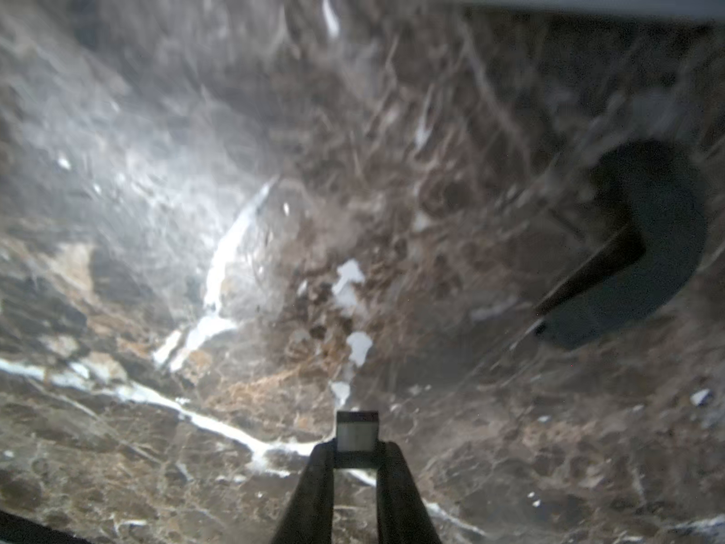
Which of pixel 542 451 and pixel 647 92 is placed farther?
pixel 542 451

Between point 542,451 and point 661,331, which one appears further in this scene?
point 542,451

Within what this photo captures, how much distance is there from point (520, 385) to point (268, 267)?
9.9 cm

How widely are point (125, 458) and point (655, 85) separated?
203 millimetres

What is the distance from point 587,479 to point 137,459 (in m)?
0.20

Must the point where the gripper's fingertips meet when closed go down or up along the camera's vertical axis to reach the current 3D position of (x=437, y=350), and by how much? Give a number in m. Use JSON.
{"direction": "up", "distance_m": 0.027}

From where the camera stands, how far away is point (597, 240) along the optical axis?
0.09 metres

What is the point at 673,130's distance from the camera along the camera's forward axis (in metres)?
0.08

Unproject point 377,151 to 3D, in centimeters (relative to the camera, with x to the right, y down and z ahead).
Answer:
(0.4, -2.9, 7.9)

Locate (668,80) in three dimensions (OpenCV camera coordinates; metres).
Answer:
(0.075, -0.044, 0.078)

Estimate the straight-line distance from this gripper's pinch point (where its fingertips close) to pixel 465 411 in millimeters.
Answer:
49

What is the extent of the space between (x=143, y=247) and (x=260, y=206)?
3.6cm

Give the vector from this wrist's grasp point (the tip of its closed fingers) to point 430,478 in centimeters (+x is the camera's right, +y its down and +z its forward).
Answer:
(3.2, 3.2, 4.0)

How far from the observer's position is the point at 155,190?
7.9 centimetres

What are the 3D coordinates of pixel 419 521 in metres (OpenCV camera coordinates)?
(0.012, 0.048, 0.062)

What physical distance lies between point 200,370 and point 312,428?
0.152ft

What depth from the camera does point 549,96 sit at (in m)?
0.08

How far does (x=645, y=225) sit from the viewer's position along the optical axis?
91 mm

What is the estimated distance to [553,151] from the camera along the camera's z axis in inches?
3.26

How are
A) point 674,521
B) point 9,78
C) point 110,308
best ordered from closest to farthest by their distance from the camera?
1. point 9,78
2. point 110,308
3. point 674,521

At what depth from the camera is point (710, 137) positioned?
85mm

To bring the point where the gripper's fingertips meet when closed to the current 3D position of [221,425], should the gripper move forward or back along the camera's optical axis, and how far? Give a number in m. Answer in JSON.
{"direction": "forward", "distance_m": 0.018}

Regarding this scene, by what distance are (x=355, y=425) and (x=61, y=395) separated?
0.345 feet

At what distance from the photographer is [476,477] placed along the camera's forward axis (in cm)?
13.5

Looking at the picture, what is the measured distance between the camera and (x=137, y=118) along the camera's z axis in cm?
7.2

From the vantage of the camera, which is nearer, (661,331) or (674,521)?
(661,331)

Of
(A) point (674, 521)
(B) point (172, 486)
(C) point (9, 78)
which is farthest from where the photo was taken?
(A) point (674, 521)
